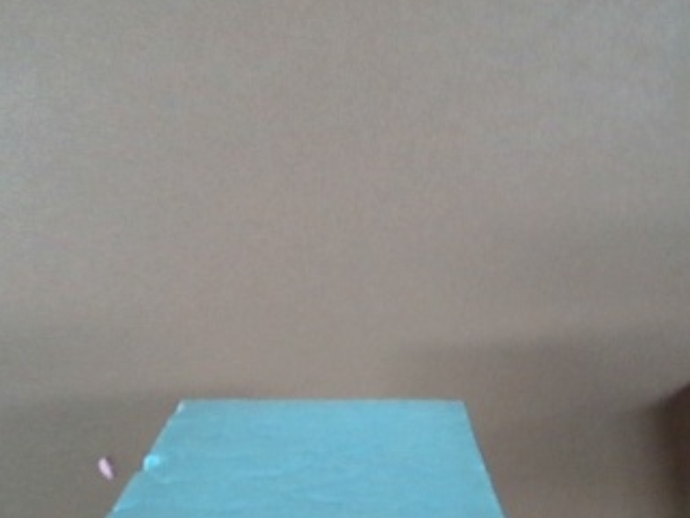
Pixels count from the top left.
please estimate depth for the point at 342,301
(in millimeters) About 313 millimeters.
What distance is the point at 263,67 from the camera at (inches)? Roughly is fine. Its depth is about 12 inches.
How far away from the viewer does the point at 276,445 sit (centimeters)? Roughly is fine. Approximately 15 centimeters.
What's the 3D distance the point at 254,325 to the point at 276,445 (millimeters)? Around 167 millimeters.
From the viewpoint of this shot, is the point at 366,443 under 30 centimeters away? Yes.
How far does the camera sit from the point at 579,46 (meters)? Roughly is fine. 0.31 meters, roughly.
